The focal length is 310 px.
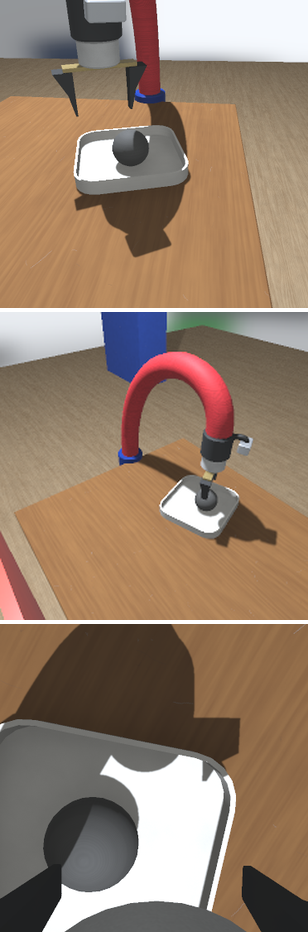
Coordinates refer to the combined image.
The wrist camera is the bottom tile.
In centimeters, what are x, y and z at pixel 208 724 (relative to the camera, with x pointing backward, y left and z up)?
(-25.3, -4.4, 4.3)

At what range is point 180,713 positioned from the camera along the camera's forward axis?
0.826 feet

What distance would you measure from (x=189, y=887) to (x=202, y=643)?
20.1cm

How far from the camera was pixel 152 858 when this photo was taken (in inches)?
10.36

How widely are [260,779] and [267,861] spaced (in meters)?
0.073

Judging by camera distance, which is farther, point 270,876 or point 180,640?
point 270,876

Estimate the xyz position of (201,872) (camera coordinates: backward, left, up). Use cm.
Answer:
(-26.6, -4.1, -8.0)

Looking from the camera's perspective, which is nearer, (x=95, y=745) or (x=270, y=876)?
(x=95, y=745)

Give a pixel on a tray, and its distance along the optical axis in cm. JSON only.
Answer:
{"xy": [76, 767], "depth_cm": 25.2}

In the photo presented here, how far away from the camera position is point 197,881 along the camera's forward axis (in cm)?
26.7

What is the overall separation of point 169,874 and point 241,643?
19.7 cm

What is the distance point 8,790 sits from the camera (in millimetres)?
253

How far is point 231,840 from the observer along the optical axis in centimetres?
26.6

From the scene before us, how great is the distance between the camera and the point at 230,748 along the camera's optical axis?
0.256 meters

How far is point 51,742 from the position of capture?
0.249 metres

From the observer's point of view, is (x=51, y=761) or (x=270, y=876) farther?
(x=270, y=876)

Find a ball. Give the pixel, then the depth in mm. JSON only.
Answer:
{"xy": [91, 843], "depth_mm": 194}

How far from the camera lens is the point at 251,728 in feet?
0.835

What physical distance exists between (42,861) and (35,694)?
0.445 feet
